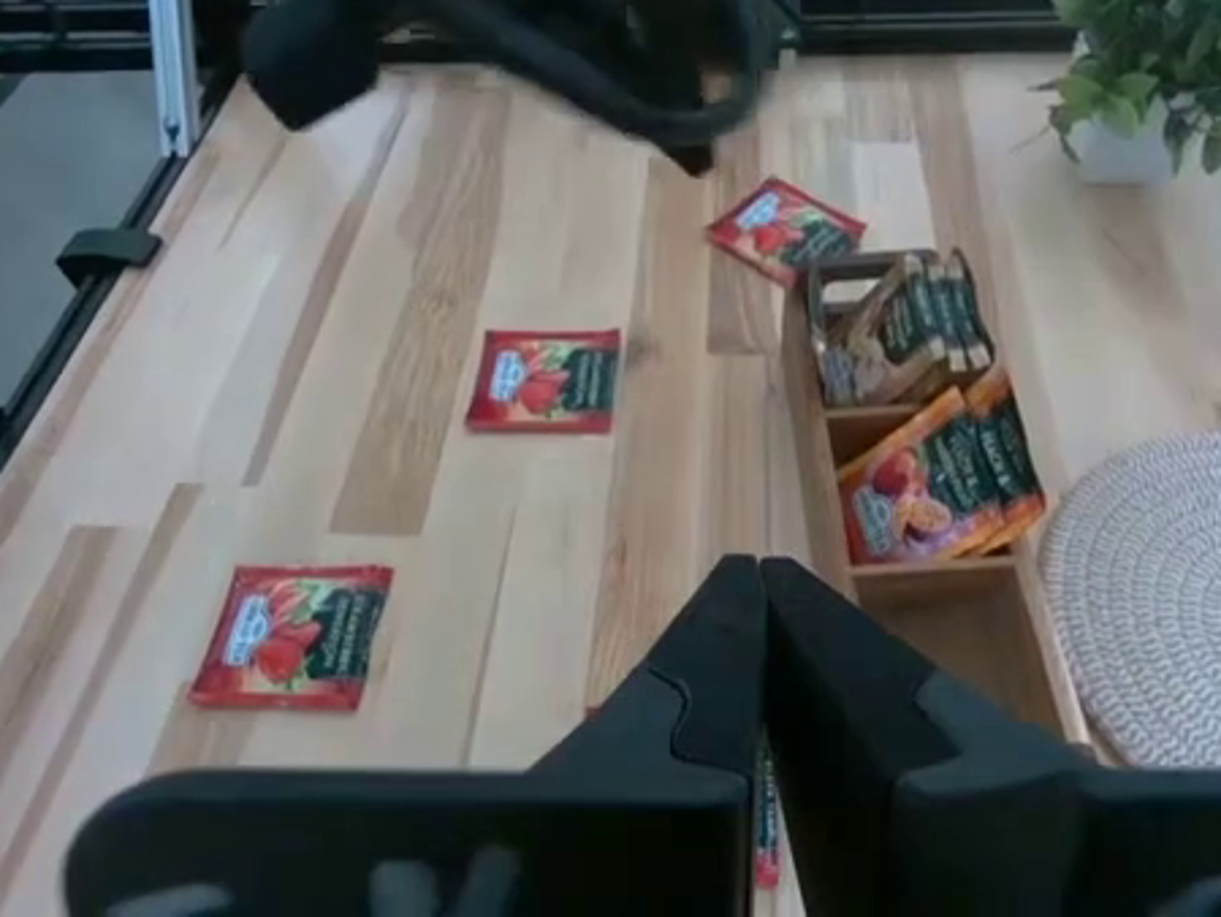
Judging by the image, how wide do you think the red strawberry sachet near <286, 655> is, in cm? Looks like 7 cm.
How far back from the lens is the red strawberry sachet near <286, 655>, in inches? Depth: 15 in.
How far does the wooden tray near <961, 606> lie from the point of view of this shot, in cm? I'd say 36 cm.
